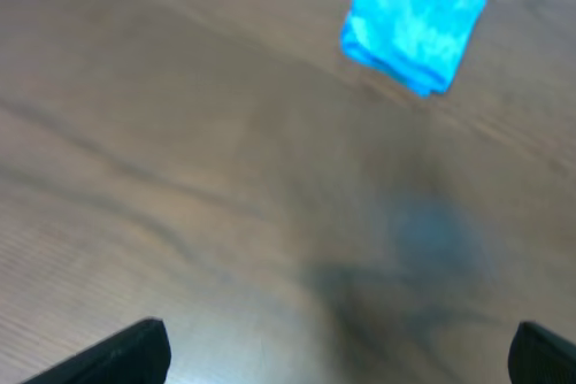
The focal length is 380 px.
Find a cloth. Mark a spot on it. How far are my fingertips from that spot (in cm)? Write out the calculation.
Where the fingertips would meet: pixel (332, 339), depth ≈ 9.5 cm
Cloth: pixel (404, 35), depth ≈ 39.9 cm
Forward = object depth - fingertip depth = 39.9 - 9.5 = 30.4 cm
Right of the fingertips ≈ 7.4 cm
Down from the fingertips ≈ -21.9 cm
Straight-line distance = √(forward² + right² + down²) = √(30.4² + 7.4² + (-21.9)²) = 38.2 cm
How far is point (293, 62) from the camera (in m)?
0.41
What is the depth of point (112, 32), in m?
0.40
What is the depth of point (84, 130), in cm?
35.5
